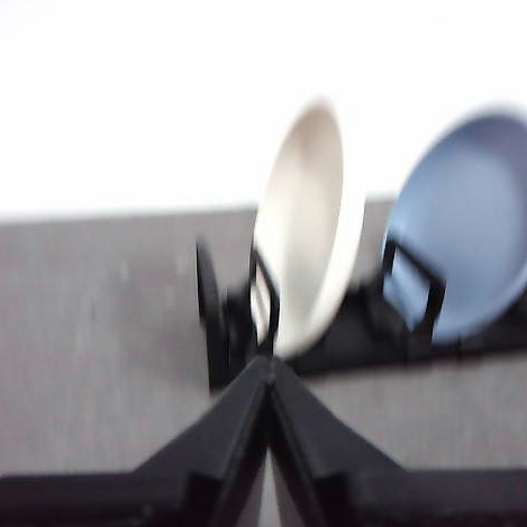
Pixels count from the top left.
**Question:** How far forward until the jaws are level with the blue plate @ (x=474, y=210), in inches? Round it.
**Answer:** 13

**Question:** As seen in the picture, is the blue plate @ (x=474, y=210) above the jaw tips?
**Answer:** yes

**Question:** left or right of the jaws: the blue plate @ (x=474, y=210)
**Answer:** right

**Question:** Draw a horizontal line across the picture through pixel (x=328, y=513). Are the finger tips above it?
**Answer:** yes

